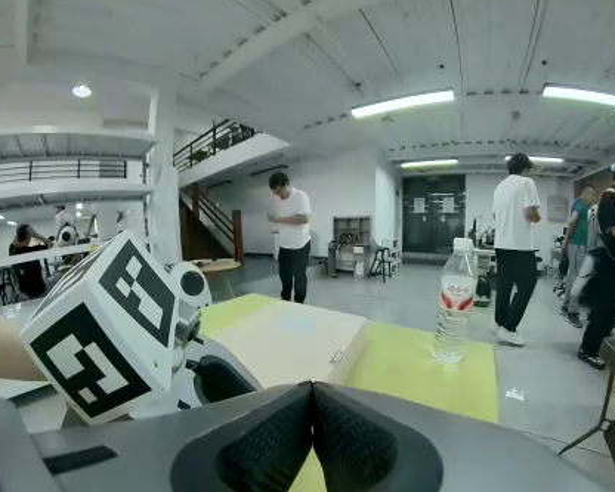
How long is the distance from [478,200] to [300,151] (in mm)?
4523

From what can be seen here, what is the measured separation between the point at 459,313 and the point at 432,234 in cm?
593.5

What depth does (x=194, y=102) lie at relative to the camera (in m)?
2.372

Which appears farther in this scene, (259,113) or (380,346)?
(259,113)

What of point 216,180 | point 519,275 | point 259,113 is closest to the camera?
point 519,275

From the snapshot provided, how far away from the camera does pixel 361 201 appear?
4654 millimetres

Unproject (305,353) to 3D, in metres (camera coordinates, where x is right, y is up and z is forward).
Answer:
(-0.004, -0.165, 0.315)

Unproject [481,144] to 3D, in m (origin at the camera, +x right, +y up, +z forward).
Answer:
(3.580, 2.255, 3.804)

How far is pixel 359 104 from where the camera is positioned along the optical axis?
9.812ft

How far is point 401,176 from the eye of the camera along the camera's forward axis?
5.737 m

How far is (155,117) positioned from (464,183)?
6.305 meters

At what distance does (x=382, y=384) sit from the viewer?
31.4cm

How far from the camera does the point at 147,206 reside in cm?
196.9

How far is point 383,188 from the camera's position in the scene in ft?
15.915

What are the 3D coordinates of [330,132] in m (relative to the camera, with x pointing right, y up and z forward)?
(0.414, 2.150, 4.019)

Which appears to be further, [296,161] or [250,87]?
[296,161]

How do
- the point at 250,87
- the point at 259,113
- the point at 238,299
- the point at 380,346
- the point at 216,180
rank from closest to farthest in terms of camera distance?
the point at 380,346
the point at 238,299
the point at 250,87
the point at 259,113
the point at 216,180

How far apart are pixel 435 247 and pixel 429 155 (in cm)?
235.2

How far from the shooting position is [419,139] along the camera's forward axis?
4.059 m

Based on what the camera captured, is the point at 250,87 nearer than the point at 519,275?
No

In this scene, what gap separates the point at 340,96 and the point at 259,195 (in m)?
3.644

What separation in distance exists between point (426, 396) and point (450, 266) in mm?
226

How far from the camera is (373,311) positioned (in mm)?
2700
